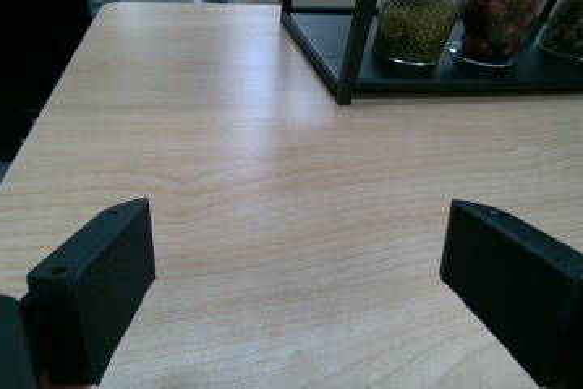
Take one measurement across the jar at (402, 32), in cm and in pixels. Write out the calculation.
Real size ~ 5.9 cm
Edges: (376, 32), (449, 32)
Size in the image = 449 - 376 = 73 px
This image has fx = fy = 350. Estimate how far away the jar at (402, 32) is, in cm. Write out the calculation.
Depth = focal length * real size / size in the image = 350 * 5.9 / 73 = 28.3 cm
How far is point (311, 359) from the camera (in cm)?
12.3
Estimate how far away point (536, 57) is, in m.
0.34
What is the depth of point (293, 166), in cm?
20.4
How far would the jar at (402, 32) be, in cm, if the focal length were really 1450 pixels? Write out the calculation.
Depth = focal length * real size / size in the image = 1450 * 5.9 / 73 = 117.2 cm
